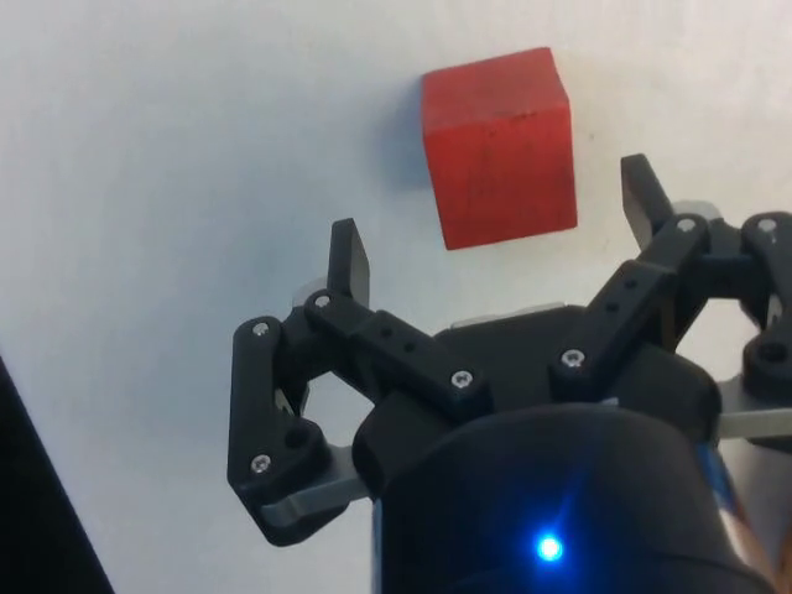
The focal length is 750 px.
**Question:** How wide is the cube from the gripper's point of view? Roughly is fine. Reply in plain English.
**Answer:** roughly 48 mm

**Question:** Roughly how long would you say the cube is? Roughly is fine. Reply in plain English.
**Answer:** It measures roughly 67 mm.

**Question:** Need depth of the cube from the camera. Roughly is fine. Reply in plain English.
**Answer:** Roughly 248 mm from the viewpoint.

